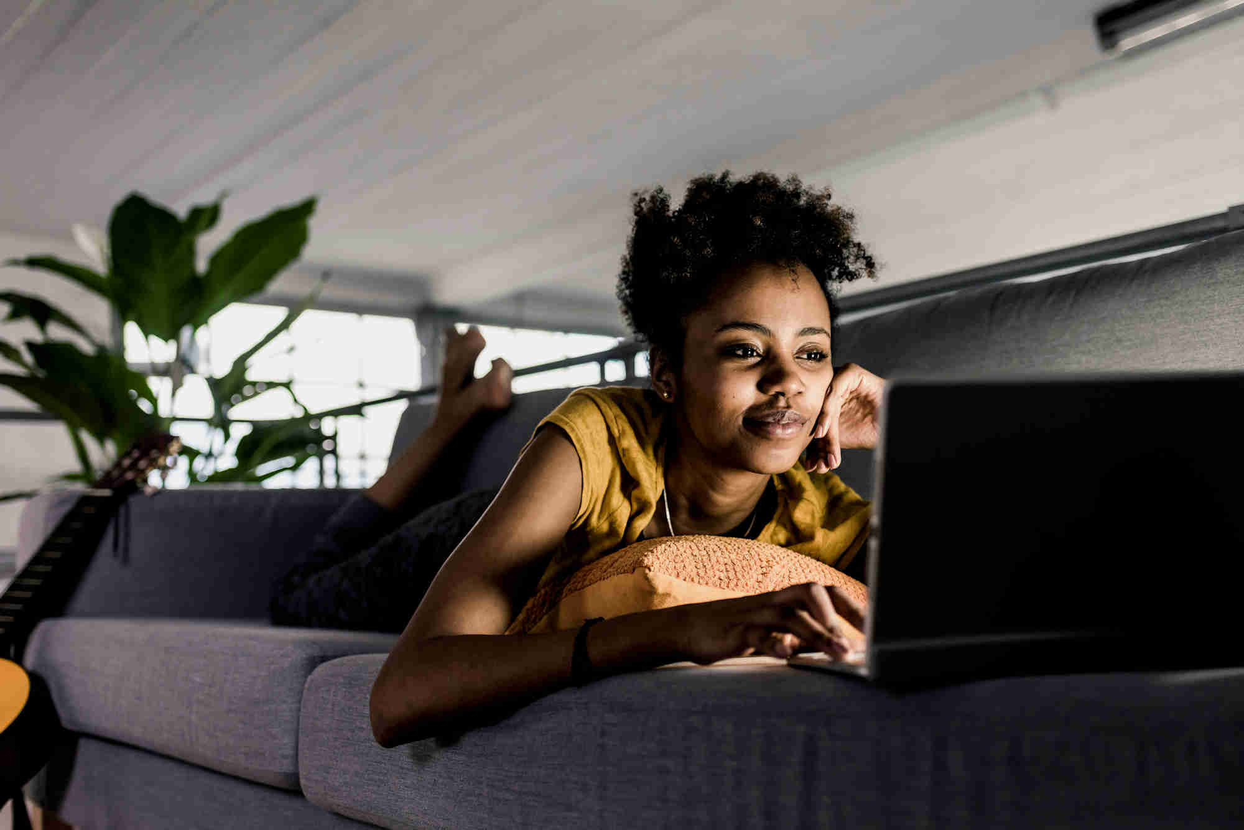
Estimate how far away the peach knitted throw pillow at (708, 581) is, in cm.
95.0
